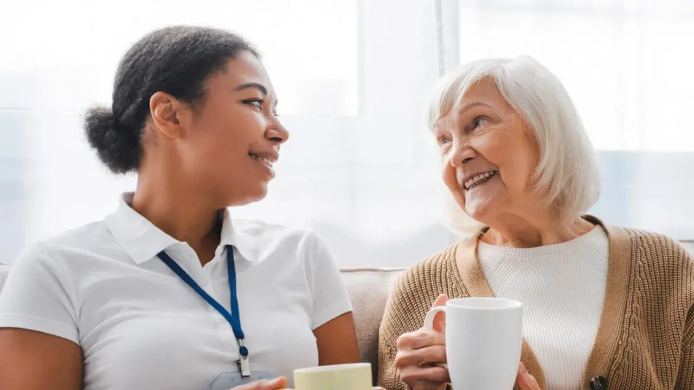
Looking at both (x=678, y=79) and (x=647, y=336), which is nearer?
(x=647, y=336)

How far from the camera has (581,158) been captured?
1365mm

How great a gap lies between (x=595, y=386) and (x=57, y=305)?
0.91 metres

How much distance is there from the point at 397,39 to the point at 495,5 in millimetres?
363

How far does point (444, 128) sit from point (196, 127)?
20.2 inches

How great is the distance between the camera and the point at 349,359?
4.00ft

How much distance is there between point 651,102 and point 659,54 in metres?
0.17

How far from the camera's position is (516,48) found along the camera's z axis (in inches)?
80.7

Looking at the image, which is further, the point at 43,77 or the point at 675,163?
the point at 675,163

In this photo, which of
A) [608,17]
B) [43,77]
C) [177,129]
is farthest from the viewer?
[608,17]

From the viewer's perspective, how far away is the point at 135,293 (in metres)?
1.06

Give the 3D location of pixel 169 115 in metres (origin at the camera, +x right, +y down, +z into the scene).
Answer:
(-0.32, -0.14, 1.16)

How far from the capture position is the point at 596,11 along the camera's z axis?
6.98 ft

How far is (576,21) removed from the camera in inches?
82.9

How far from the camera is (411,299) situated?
132 cm

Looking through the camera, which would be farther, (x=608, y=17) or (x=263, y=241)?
(x=608, y=17)

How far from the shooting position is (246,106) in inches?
45.6

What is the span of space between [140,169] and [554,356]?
2.79 feet

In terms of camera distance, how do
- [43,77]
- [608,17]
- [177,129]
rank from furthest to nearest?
[608,17] > [43,77] > [177,129]

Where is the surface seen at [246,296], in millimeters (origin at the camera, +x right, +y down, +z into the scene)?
(-177, 178, 1134)

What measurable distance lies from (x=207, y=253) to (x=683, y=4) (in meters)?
1.87

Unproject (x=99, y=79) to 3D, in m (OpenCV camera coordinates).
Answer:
(-0.65, -0.30, 1.68)

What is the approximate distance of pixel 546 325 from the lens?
123cm
